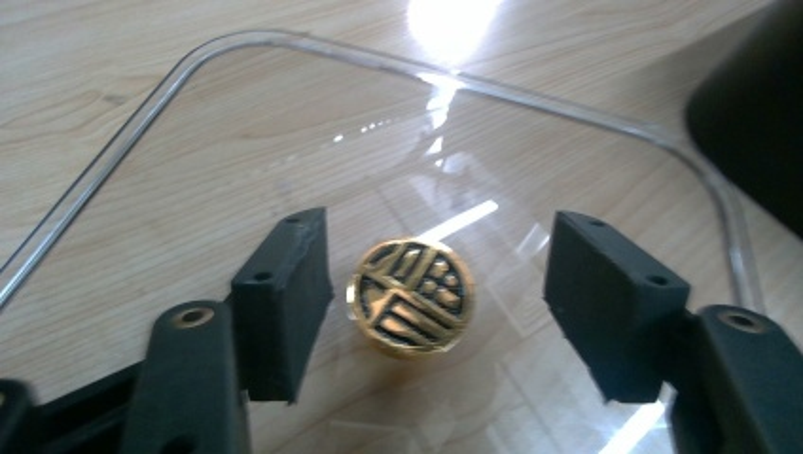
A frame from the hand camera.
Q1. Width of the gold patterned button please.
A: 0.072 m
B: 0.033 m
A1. B

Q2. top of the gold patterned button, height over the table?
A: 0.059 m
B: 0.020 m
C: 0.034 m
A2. C

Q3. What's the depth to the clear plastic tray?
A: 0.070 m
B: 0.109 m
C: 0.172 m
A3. C

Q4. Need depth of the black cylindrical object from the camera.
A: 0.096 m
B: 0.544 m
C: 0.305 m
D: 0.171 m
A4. D

